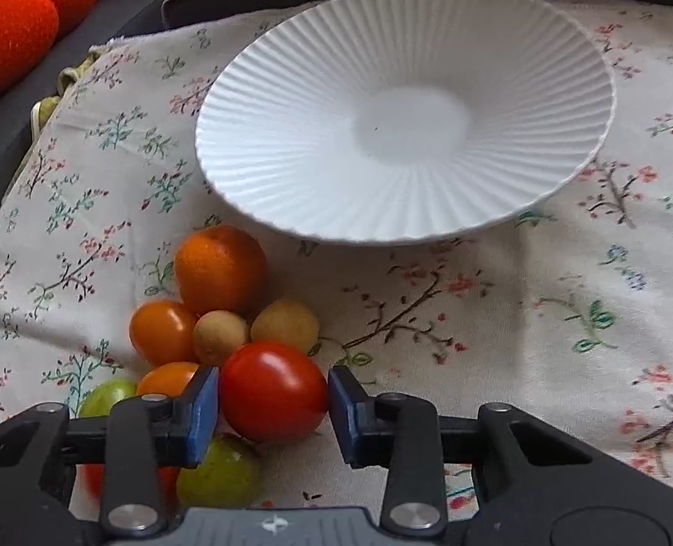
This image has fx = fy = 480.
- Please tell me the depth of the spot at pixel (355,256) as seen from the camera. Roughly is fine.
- 0.21 m
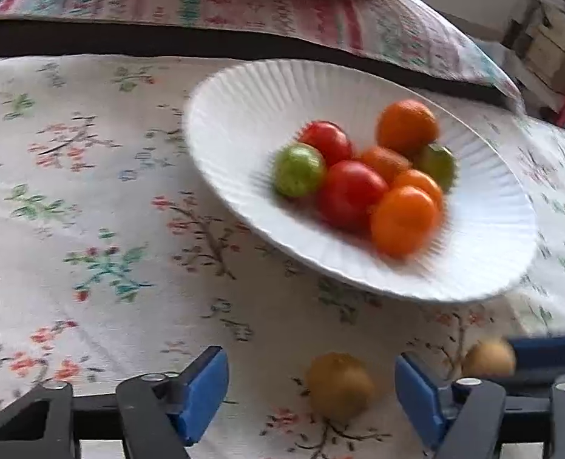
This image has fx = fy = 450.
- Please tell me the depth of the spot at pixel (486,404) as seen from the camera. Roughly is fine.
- 0.08 m
